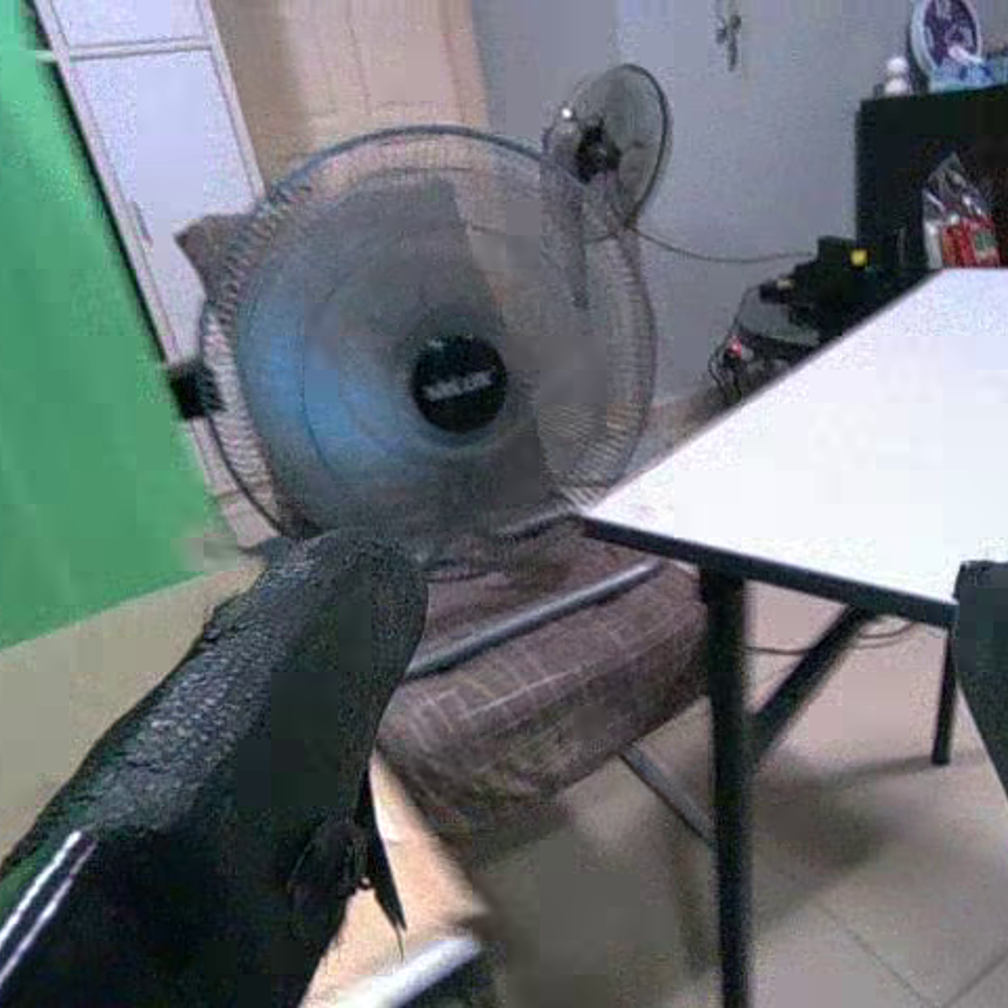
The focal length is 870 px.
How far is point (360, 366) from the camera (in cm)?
75.9
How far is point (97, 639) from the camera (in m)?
0.454
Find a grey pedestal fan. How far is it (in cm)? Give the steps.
Position in the image: (431, 358)
Edges: (220, 284), (647, 410)
Apparent span = √((647 − 220)² + (410 − 284)²) = 445 px
True span ≈ 42.1 cm
Distance from the camera = focal length × true span ÷ apparent span = 870 × 42.1 ÷ 445 = 82.3 cm
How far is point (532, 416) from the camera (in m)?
0.839
